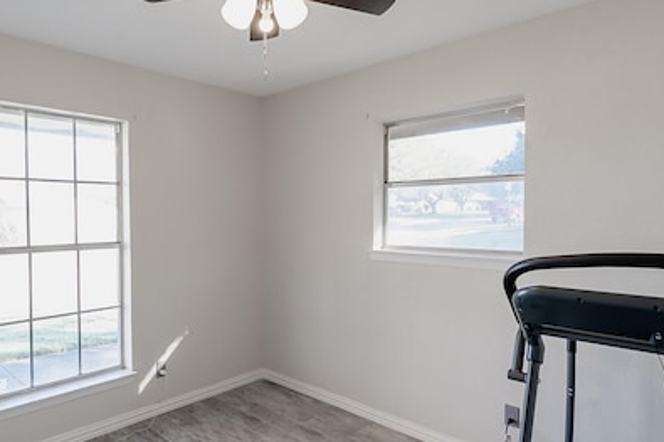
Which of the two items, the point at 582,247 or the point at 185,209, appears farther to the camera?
the point at 185,209

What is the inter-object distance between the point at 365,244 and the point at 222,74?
1615 mm

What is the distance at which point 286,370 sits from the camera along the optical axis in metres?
3.82

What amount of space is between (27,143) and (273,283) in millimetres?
2188

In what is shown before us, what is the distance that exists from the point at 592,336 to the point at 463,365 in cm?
134

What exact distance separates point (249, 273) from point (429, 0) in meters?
2.46

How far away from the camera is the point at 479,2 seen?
2.41 m

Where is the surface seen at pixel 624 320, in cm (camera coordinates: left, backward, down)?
(-88, -160, 31)

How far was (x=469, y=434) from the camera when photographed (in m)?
2.90

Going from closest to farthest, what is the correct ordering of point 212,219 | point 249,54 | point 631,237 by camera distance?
point 631,237, point 249,54, point 212,219

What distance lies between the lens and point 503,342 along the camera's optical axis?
109 inches

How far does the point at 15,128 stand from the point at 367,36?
2.16m

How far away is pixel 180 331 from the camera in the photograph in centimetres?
329

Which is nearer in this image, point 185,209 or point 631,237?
point 631,237

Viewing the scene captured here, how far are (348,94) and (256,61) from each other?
740 mm

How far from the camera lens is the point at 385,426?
10.5ft

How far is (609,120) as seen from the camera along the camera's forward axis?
97.8 inches

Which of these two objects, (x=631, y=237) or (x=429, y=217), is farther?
(x=429, y=217)

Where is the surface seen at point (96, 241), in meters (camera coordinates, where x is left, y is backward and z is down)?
(1.61, -2.87, 0.14)

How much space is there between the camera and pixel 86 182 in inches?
110

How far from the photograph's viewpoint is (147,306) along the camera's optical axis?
10.0ft

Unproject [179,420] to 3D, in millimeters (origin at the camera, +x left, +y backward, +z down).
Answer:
(1084, -3041, 1405)

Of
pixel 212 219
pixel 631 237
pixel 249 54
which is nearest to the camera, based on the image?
pixel 631 237
